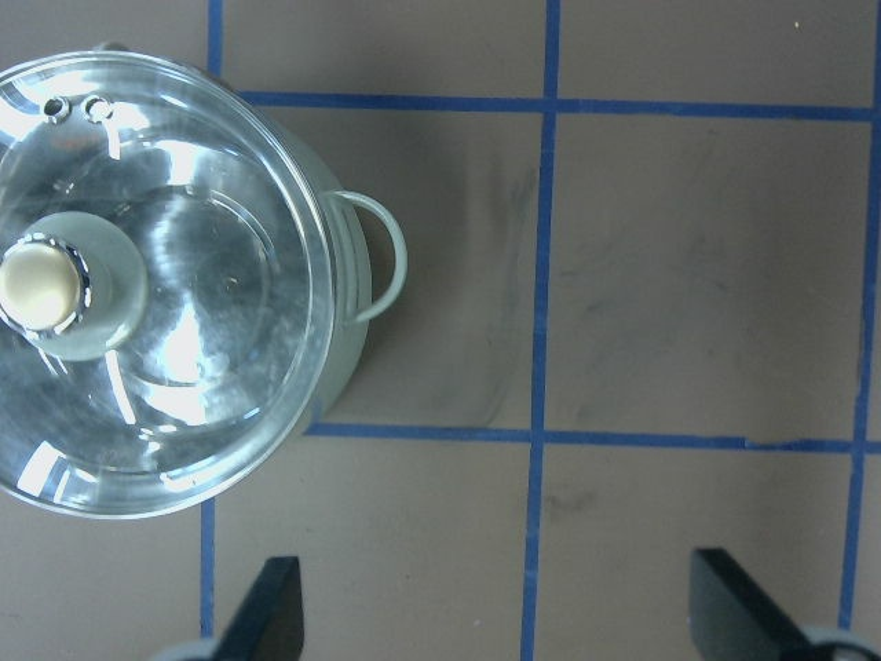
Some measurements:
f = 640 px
how far forward must the claw go to be level with the pot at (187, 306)
Measure in m.
0.256 m
What planar move lines the claw up with the pot, no forward motion in m?
left: 0.178 m and up: 0.050 m
